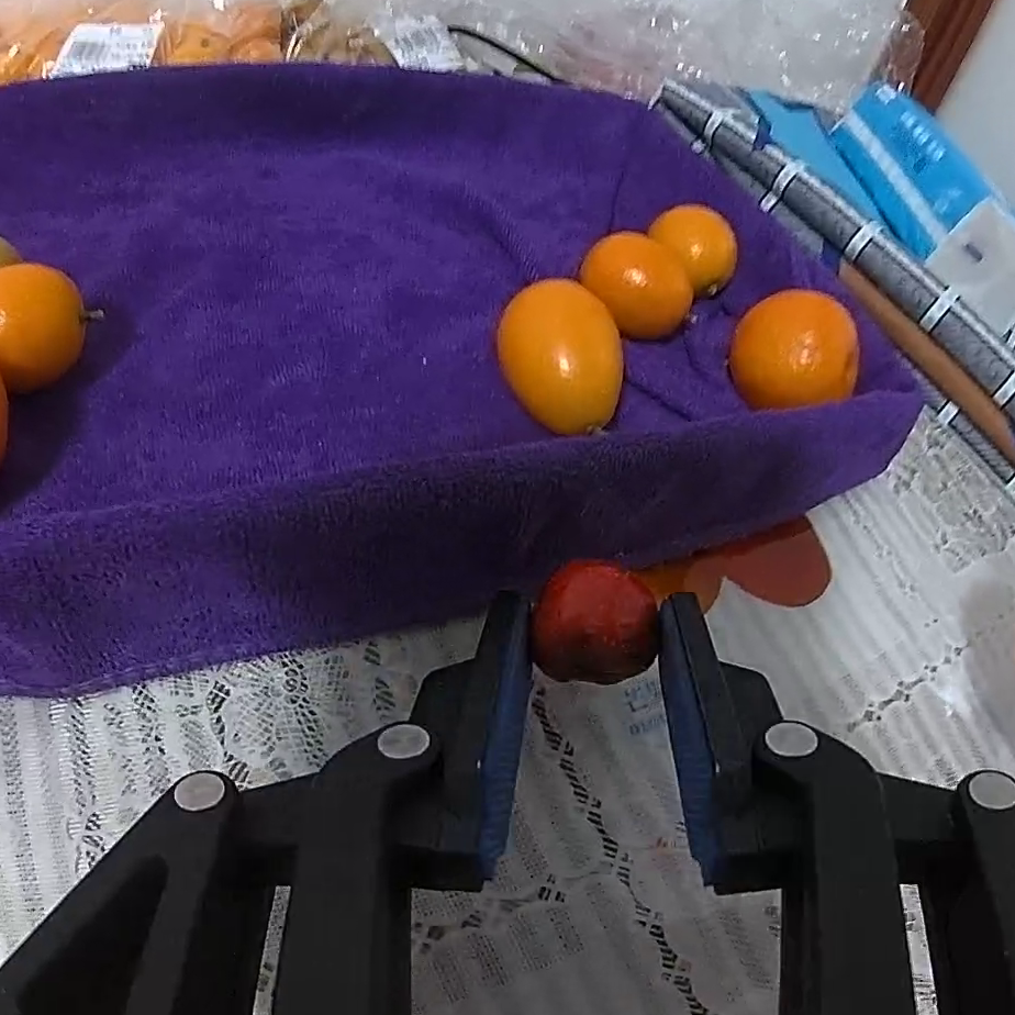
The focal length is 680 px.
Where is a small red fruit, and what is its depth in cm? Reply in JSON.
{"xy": [595, 625], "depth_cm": 11.0}
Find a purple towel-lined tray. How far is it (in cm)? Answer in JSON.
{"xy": [275, 194], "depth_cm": 20.7}
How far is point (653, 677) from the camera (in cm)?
14.4
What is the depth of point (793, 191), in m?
0.266
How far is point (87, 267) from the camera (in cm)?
15.4
